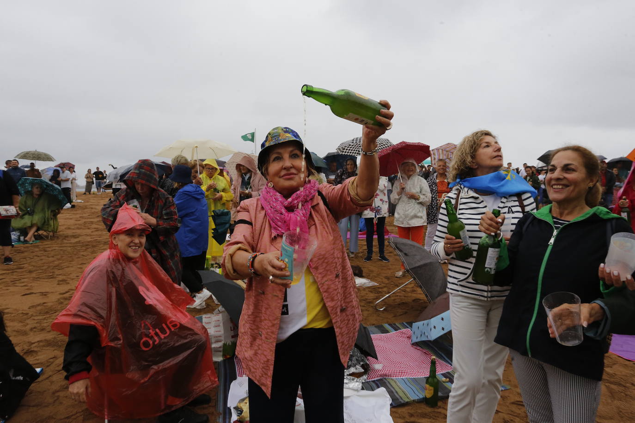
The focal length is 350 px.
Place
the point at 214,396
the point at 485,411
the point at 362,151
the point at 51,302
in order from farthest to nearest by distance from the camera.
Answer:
1. the point at 51,302
2. the point at 214,396
3. the point at 485,411
4. the point at 362,151

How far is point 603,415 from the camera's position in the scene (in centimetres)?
322

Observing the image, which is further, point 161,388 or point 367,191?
point 161,388

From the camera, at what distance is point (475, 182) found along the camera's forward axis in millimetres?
2535

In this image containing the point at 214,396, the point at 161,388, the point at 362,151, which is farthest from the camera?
the point at 214,396

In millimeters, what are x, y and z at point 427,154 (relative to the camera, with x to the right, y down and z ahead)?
(2200, -1148, 7082)

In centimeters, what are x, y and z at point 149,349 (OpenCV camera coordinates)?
(-131, 108, 277)

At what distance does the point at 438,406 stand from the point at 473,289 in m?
1.64

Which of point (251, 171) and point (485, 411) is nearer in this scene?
point (485, 411)

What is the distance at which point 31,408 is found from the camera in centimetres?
332

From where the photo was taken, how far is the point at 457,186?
2791mm

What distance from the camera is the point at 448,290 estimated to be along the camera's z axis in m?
2.62

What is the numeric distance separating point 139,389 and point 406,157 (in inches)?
234

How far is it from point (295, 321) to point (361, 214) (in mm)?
6947

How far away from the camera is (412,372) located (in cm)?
393

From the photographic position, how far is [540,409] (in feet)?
6.77

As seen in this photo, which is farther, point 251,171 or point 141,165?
point 251,171

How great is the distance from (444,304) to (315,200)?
334cm

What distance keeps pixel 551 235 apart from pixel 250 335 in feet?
5.65

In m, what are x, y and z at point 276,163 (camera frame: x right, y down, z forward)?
(-0.21, -0.25, 1.84)

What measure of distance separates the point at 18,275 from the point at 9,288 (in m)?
1.01

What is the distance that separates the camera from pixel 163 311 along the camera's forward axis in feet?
9.46

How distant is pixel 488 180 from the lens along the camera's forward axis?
8.14 feet
